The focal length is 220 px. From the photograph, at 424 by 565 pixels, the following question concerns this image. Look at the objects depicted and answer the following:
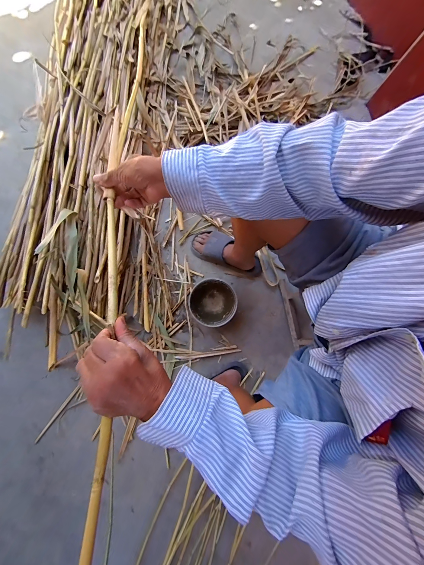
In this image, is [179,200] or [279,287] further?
[279,287]

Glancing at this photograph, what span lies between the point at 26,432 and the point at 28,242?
2.120 ft

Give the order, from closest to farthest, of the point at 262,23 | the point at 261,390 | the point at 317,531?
the point at 317,531 < the point at 261,390 < the point at 262,23

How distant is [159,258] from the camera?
2.625ft

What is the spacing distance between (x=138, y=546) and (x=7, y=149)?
5.039 feet

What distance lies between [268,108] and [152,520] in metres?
1.528

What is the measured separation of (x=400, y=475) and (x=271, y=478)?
0.432 feet

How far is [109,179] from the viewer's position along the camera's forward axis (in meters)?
0.375

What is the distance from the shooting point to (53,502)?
758 millimetres

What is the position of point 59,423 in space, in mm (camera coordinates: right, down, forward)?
(-520, 482, 759)

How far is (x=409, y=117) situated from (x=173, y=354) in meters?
0.773

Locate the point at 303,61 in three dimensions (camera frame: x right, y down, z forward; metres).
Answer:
(0.402, -0.970, 0.978)

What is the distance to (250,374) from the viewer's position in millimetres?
811

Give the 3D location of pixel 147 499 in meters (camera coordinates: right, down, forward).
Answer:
(-0.225, 0.753, 0.772)

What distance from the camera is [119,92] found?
812 millimetres

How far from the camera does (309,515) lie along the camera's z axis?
0.233 m

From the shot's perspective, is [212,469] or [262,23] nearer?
[212,469]

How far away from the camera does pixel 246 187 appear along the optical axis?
32.7 cm

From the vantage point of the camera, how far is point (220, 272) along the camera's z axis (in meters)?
0.830

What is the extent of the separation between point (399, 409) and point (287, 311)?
592 millimetres

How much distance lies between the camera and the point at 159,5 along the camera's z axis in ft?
3.254

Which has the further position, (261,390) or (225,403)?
(261,390)

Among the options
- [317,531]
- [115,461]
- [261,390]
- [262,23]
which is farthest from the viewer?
[262,23]
